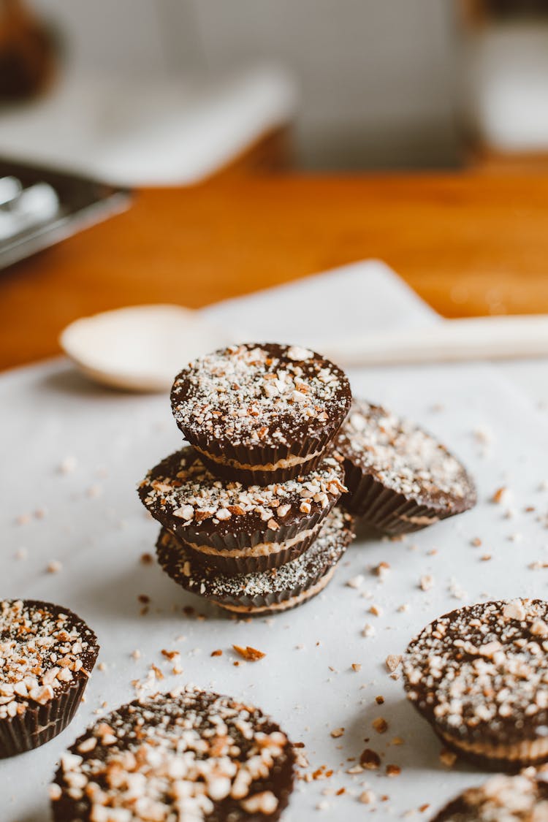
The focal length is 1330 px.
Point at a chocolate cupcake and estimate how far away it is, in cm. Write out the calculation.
Pixel: (239, 511)
Edges: (144, 503), (323, 518)
Size in the image = sqrt((323 - 144)**2 + (518 - 503)**2) = 180 px
Real size ~ 5.6 cm
Depth = focal length * real size / size in the image = 1330 * 5.6 / 180 = 41.4 cm
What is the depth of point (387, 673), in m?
0.422
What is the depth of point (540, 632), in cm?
39.4
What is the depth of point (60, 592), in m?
0.465
